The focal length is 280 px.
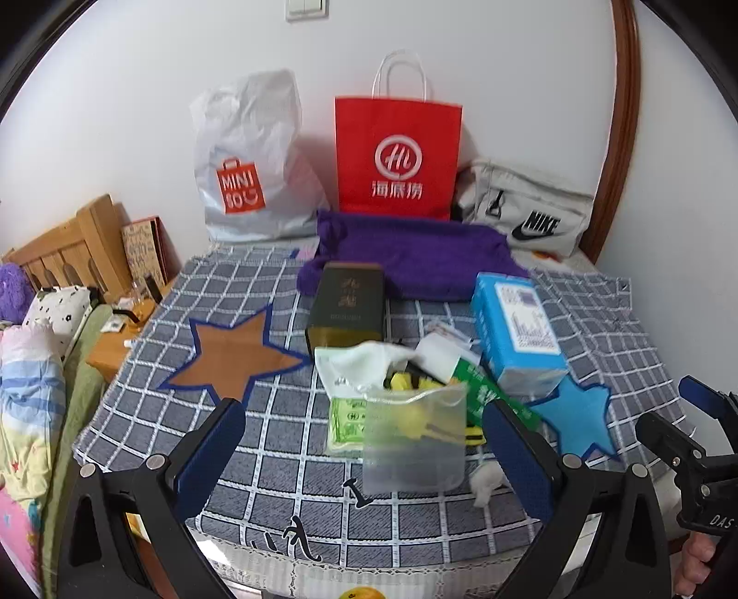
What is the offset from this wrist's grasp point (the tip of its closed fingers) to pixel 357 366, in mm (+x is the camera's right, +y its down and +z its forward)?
(-6, 8, 129)

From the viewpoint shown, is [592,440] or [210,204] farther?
[210,204]

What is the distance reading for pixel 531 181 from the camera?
46.3 cm

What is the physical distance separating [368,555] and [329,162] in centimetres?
68.0

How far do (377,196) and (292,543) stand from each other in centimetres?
54.9

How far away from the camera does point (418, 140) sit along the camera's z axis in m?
0.43

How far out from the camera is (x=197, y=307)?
1.250 ft

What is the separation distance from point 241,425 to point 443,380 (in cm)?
21.9

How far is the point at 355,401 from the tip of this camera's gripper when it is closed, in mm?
120

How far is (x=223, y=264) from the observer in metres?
0.46

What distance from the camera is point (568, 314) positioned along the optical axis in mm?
381

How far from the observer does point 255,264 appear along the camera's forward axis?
1.520 feet

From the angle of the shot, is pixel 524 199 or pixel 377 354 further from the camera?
pixel 524 199

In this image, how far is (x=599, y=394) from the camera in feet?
0.88

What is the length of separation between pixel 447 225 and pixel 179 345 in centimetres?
51.3

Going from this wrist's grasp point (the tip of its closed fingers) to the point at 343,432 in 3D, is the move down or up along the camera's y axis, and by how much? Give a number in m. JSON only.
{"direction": "down", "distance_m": 0.061}

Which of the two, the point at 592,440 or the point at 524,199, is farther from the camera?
the point at 524,199

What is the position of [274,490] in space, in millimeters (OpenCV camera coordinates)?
(-81, 154, 214)

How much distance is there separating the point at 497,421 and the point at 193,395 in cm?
31.1

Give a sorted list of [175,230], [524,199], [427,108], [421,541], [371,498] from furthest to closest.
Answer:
[175,230] > [524,199] > [427,108] > [371,498] > [421,541]

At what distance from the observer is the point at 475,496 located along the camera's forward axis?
0.21 m

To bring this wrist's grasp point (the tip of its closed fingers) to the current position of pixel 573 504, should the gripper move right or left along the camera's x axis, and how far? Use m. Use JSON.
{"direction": "right", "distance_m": 0.054}

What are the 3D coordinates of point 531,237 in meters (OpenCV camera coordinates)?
(0.358, -0.176, 0.512)

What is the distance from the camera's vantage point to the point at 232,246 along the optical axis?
0.50 m

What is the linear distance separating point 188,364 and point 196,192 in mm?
539

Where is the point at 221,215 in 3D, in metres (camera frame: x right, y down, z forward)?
(-0.272, -0.199, 0.464)

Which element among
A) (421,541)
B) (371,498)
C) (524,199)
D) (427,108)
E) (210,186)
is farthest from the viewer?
(524,199)
